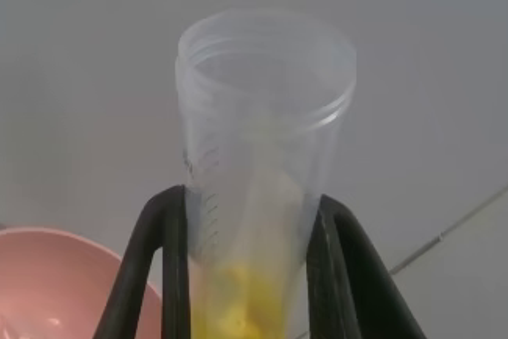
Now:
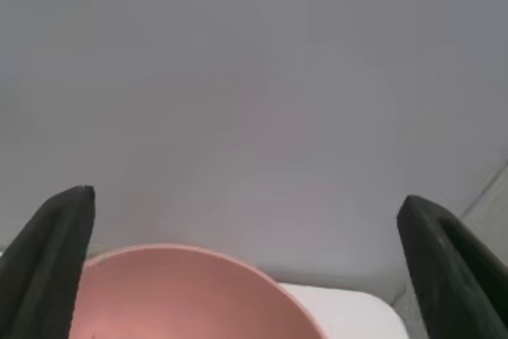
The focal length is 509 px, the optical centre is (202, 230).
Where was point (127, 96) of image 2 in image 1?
[106, 111]
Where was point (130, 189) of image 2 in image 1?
[74, 188]
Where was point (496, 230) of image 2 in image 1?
hidden
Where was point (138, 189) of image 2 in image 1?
[80, 190]
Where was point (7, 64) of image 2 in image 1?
[20, 45]
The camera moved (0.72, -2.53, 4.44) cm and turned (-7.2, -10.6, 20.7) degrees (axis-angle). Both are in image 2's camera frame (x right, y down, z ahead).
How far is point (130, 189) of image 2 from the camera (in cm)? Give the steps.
Match in image 1: (74, 188)
Lens distortion: small
Corrected for the turn = (74, 188) rotated by (7.2, 10.6, -20.7) degrees = (150, 157)
Shift in y = 157 - 189 = -32 px
Pixels from centre = 157 - 230 = -73 px
Depth = (focal length · move down - pixels from centre · move ahead) / shift = (509 · (-2.53) - (-73) · 4.44) / (-32) = (-1287.77 - (-324.12)) / (-32) = -963.65 / (-32) = 30.1 cm
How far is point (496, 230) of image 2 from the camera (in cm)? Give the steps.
Match in image 1: hidden, so can't triangulate
Depth ≈ 35.0 cm
